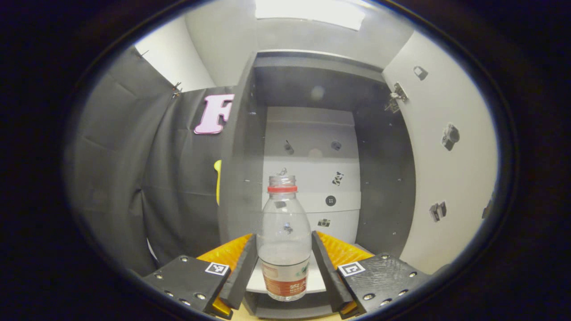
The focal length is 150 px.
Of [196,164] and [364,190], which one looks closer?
[364,190]

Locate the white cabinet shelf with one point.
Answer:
[312, 278]

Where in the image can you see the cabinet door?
(450,178)

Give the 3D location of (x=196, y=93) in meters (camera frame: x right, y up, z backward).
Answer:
(-0.616, 0.552, -0.749)

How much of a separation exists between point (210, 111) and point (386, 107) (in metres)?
0.842

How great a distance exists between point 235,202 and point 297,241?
0.434 ft

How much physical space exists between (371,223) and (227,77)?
2.606m

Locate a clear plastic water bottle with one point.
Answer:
[284, 240]

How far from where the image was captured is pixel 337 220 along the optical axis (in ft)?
1.429

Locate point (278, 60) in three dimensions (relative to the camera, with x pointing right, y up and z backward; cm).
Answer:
(-1.4, 29.1, -26.8)

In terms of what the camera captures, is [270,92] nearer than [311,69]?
No

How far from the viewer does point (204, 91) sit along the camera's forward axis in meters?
0.768

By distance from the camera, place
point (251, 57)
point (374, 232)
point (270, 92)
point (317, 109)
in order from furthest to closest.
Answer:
point (317, 109), point (270, 92), point (374, 232), point (251, 57)

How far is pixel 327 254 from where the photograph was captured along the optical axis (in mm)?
93

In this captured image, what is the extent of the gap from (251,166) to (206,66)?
7.566ft

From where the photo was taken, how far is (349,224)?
43.0 cm

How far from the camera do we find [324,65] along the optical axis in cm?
26.6

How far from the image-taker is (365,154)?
439 millimetres

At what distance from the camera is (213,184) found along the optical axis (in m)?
0.576

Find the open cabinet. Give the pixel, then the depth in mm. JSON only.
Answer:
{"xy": [383, 187], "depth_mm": 321}

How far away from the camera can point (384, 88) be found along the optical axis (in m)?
0.270
